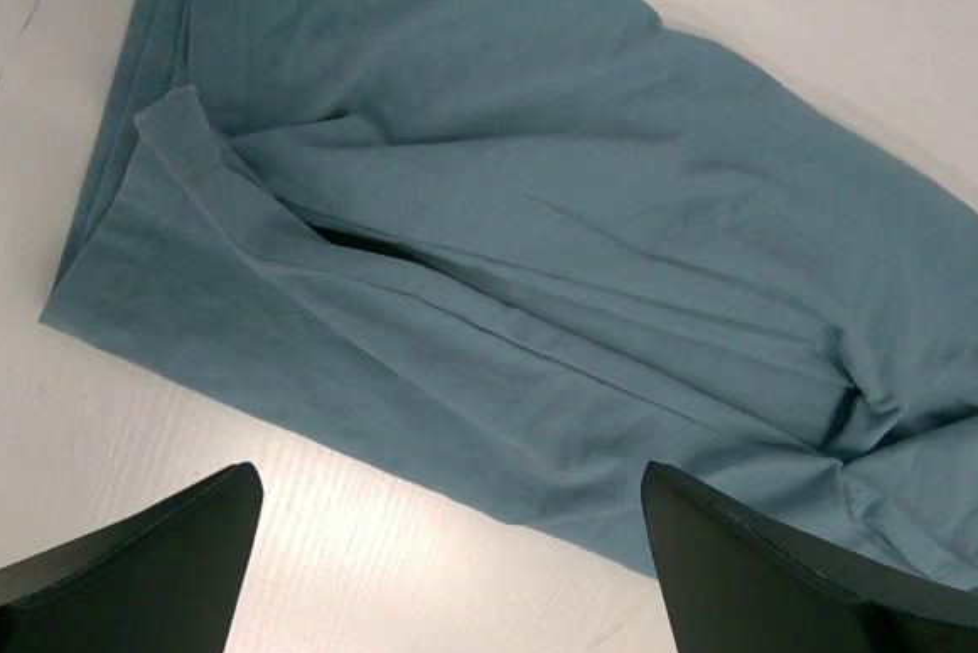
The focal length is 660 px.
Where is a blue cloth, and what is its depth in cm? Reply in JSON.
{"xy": [629, 259], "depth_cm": 30.7}
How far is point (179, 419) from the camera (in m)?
0.291
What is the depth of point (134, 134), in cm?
25.2
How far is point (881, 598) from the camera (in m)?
0.074
